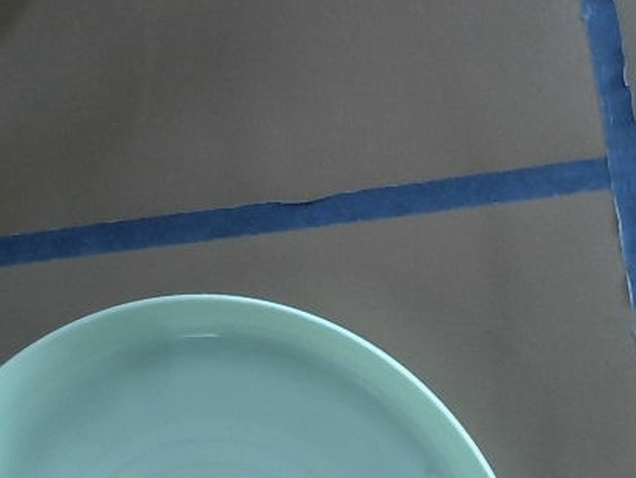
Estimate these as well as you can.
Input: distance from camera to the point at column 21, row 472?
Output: 223 mm
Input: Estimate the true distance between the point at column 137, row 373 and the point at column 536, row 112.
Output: 141 mm
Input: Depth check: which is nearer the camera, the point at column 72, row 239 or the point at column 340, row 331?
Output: the point at column 340, row 331
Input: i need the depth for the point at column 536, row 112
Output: 213 mm
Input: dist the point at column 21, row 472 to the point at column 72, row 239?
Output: 72 mm
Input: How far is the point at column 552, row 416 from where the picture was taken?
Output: 198 mm
